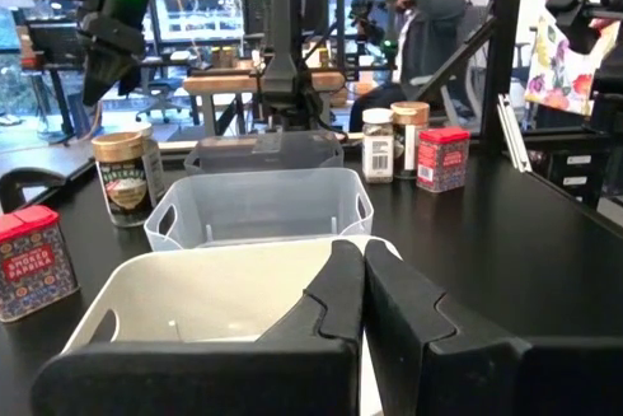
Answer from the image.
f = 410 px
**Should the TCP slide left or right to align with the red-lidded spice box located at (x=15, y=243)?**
left

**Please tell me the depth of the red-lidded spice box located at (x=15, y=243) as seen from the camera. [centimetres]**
around 35.5 cm

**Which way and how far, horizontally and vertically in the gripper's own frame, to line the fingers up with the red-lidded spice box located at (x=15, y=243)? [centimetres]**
left 27.6 cm, down 10.9 cm

